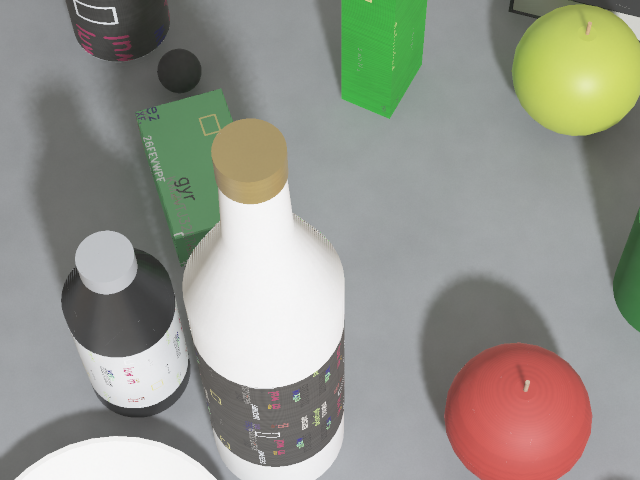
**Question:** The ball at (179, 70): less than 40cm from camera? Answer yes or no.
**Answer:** no

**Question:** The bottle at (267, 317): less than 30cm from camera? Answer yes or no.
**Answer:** no

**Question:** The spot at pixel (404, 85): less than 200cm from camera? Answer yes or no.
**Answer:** yes

